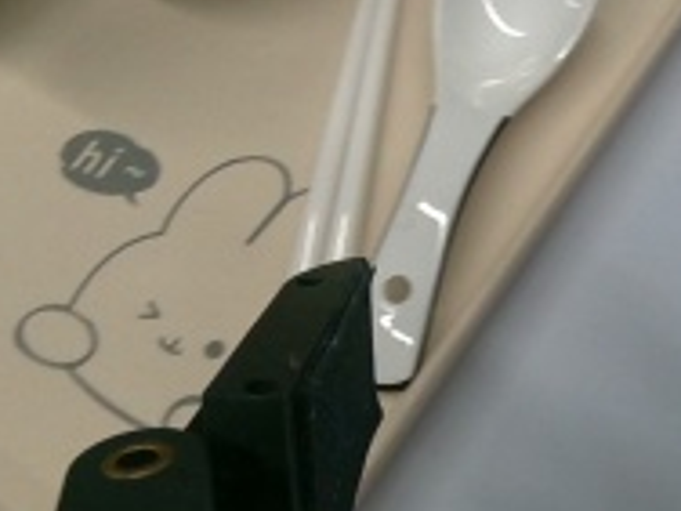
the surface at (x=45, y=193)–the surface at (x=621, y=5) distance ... 16.1 centimetres
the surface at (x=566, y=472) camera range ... 14.8 centimetres
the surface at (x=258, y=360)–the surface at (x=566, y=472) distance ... 9.2 centimetres
